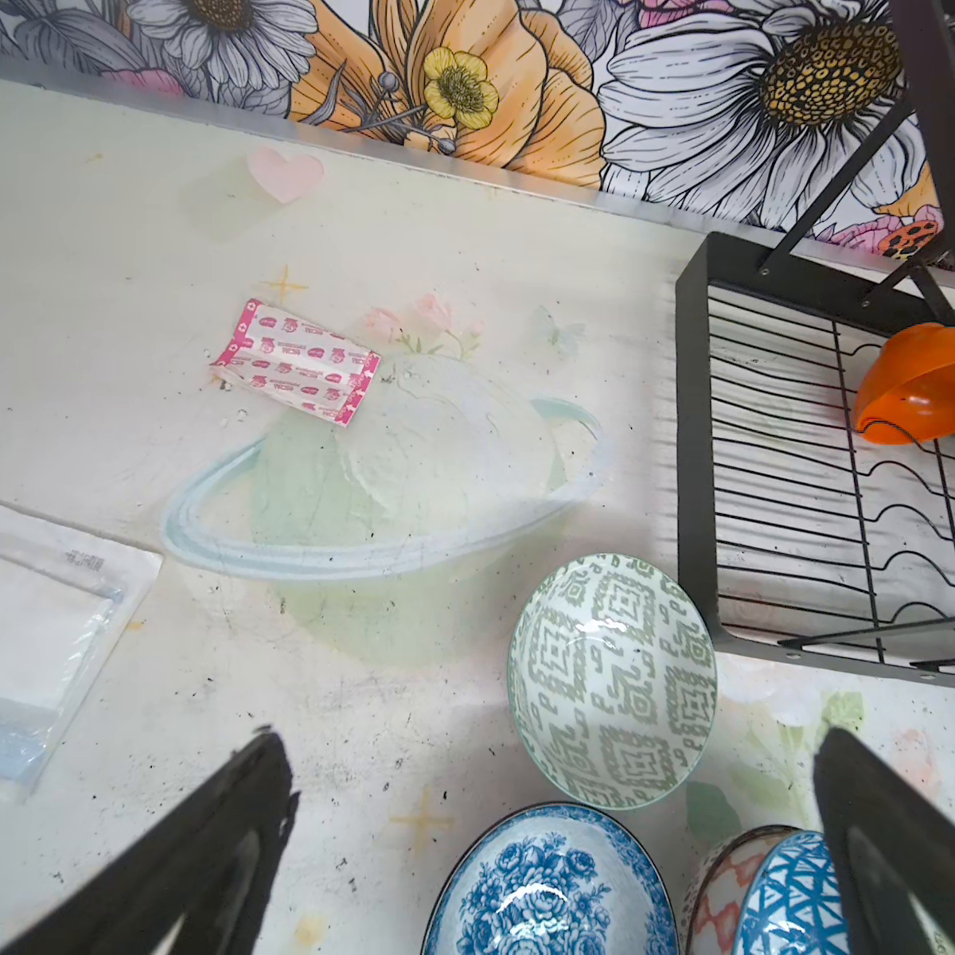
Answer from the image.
- Give the straight-line distance between the pink-and-white packet at pixel (290, 360) and the tool tip. (Unit: centimeters) Roughly is fine. Just the number.
= 33
- How far are the tips of the gripper jaws from the blue geometric bowl at pixel (789, 920)? (Unit: centimeters) Roughly is fine. Just the number.
= 23
- Looking down the gripper's axis, how far ahead of the tips is the blue floral bowl at pixel (555, 886)? (Unit: centimeters) Roughly is fine. Just the number.
= 10
